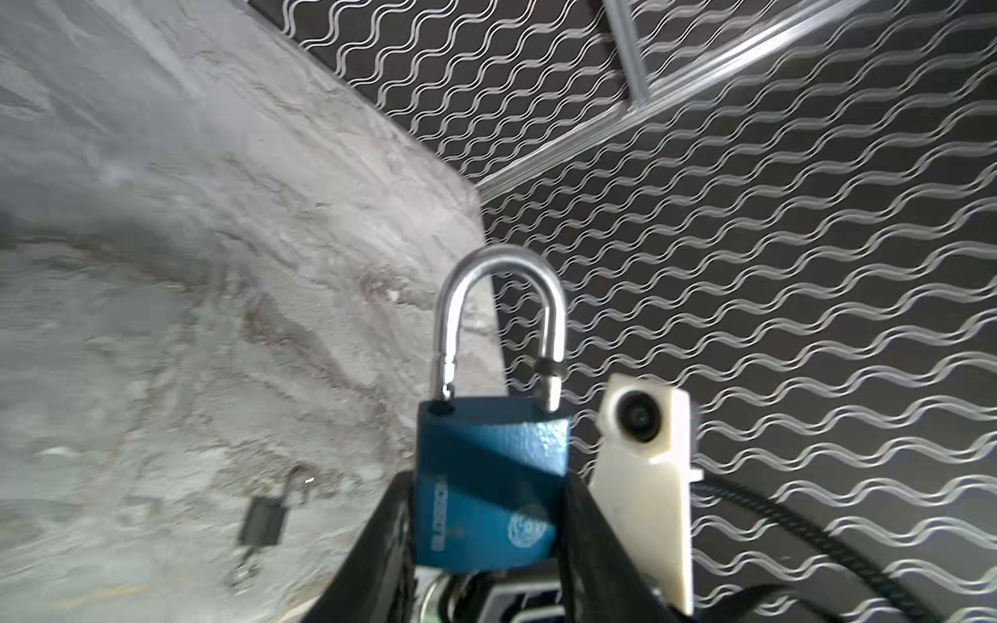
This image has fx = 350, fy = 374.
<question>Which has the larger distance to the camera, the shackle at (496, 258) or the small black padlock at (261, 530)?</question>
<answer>small black padlock</answer>
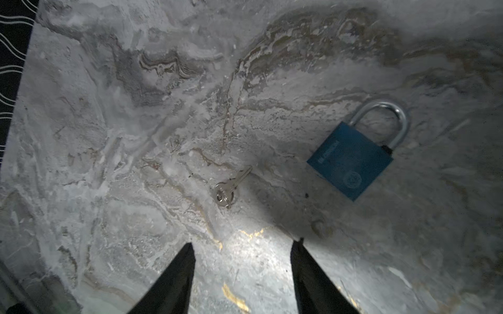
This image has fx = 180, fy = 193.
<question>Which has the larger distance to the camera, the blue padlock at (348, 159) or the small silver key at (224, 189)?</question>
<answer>small silver key</answer>
